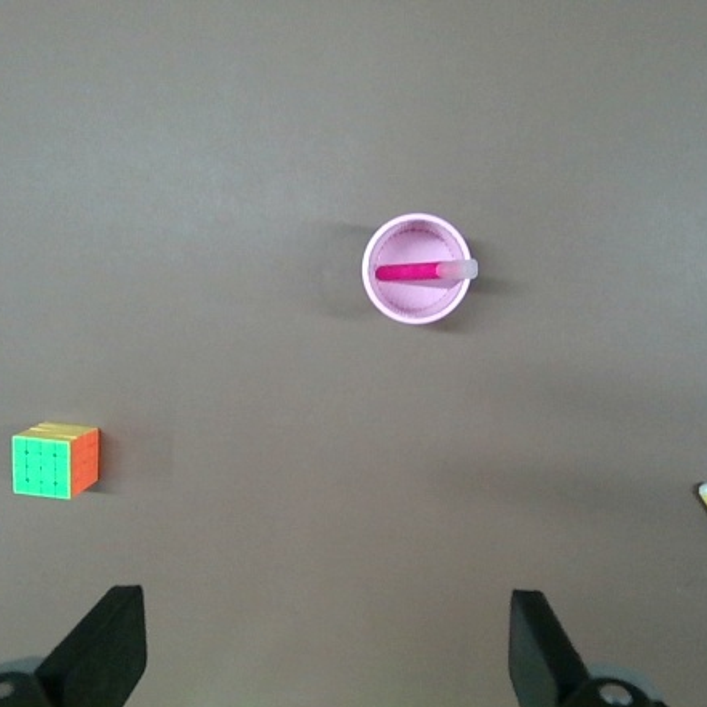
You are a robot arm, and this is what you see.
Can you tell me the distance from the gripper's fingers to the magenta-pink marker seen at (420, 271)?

~42.5 centimeters.

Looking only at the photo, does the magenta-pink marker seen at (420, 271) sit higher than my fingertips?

Yes.

